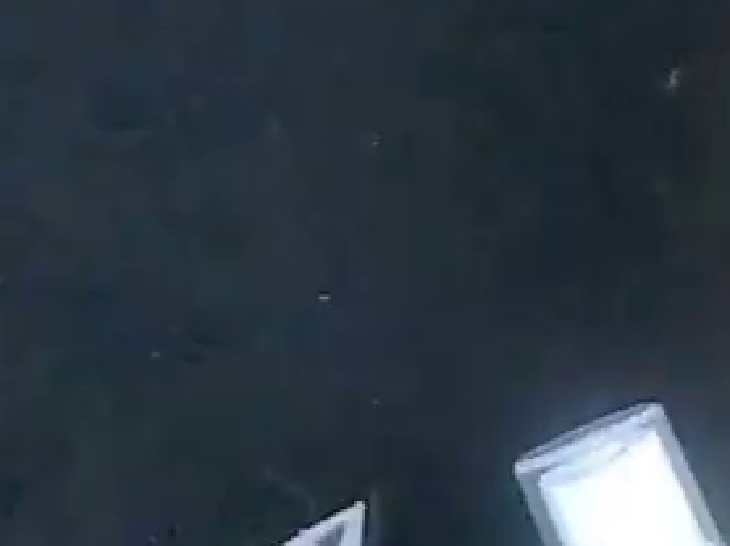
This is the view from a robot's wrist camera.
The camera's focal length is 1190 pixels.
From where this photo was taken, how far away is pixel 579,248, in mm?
Roughly 166 millimeters from the viewpoint.
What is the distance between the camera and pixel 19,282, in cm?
Somewhere near 14.9 centimeters.
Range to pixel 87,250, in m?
Looks like 0.151 meters.
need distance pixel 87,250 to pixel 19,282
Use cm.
The distance is about 0.9 centimeters.
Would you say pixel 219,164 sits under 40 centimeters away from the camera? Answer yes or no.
yes
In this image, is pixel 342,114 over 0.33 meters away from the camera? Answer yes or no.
no
